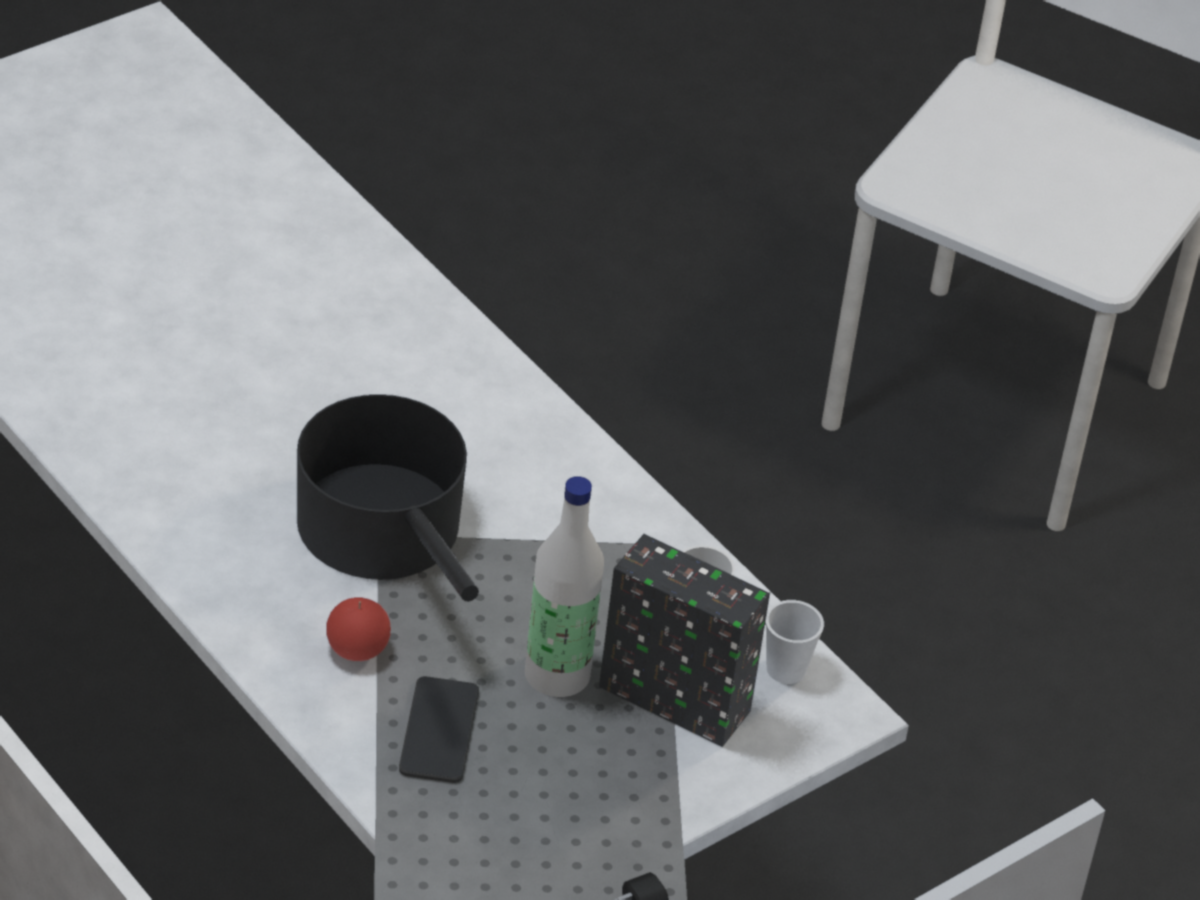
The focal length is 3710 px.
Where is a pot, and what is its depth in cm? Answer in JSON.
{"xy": [382, 489], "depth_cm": 445.3}
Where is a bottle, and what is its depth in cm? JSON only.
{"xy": [565, 599], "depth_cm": 412.8}
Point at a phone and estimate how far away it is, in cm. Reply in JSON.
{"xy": [439, 729], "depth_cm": 417.5}
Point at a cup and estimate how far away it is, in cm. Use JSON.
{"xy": [791, 639], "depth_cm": 429.9}
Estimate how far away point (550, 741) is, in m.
4.19
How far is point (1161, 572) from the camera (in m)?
5.47
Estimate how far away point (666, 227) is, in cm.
595.2
